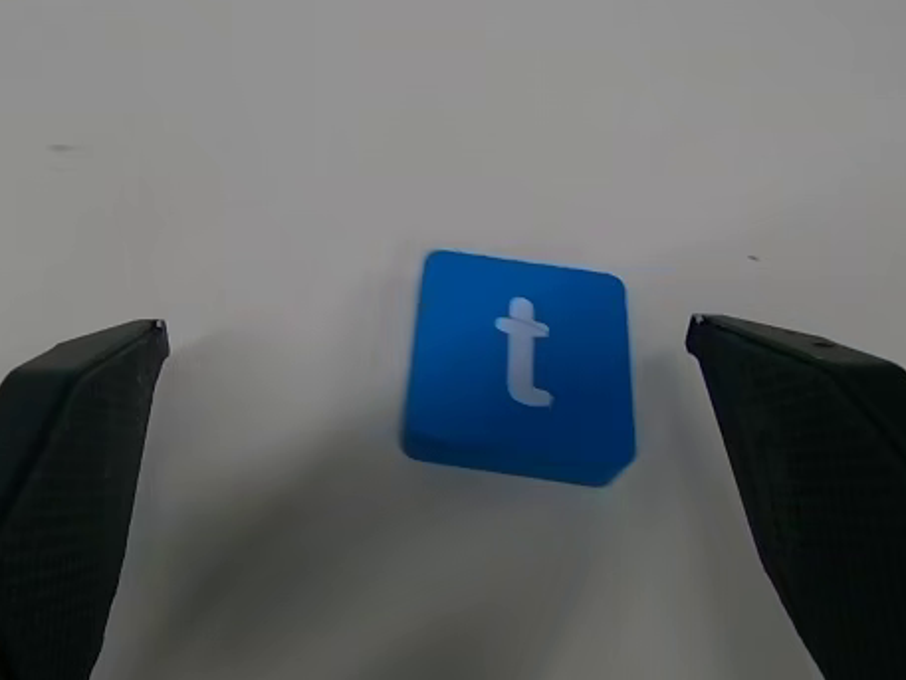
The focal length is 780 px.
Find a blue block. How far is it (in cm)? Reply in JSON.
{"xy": [520, 389], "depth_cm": 10.5}
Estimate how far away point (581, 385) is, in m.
0.105
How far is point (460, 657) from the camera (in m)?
0.093
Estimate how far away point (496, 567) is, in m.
0.099
